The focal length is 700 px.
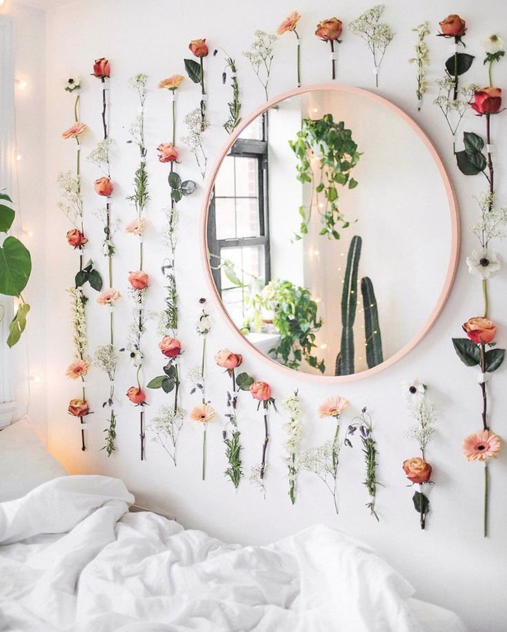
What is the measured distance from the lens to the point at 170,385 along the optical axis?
2682mm

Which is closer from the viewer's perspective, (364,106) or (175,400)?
(364,106)

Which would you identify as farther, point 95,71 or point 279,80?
point 95,71

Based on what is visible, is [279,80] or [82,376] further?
[82,376]

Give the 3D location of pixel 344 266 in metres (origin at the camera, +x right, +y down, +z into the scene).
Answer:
(0.29, -0.15, 2.21)

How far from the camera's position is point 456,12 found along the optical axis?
200 cm

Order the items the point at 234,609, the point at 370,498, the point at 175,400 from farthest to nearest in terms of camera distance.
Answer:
1. the point at 175,400
2. the point at 370,498
3. the point at 234,609

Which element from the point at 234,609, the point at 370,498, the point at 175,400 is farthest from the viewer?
the point at 175,400

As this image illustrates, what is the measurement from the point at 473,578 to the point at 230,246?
131 centimetres

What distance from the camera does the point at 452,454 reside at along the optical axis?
82.4 inches

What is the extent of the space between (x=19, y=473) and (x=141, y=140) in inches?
52.8

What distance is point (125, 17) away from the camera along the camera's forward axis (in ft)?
9.00

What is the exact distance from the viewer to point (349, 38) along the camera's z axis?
219 centimetres

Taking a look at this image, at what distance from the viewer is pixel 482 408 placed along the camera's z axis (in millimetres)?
2027

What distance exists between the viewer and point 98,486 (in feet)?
8.46

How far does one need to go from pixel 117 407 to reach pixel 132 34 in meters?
1.48

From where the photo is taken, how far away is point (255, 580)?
2020mm

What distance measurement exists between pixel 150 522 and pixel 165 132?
55.8 inches

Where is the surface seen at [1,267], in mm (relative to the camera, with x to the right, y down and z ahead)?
(-936, -180, 2613)

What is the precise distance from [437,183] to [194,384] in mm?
1156

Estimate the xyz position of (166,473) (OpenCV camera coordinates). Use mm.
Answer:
(-340, 618, 2758)

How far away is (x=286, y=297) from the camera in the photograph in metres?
2.33

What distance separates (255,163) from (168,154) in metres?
0.39
